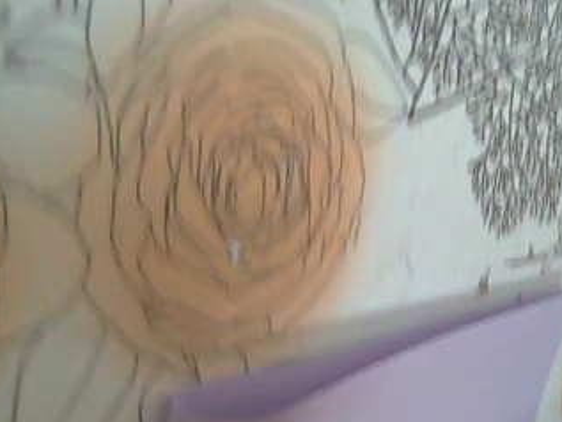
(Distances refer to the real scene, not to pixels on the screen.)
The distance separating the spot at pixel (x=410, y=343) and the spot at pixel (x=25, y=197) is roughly 2.6 in.
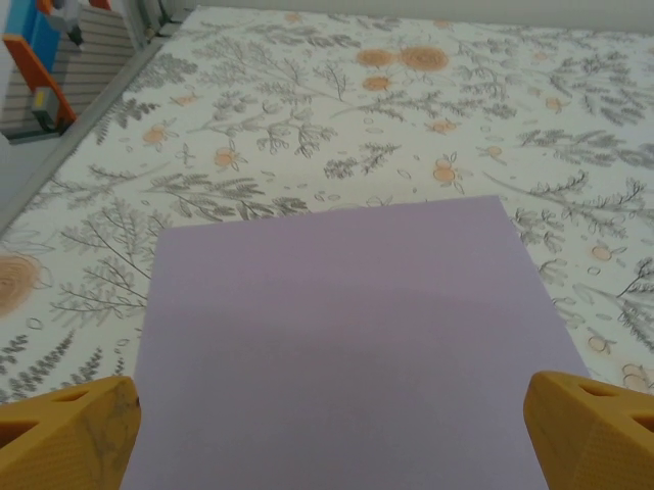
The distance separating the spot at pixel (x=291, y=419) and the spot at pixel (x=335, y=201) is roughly 4.8 in.
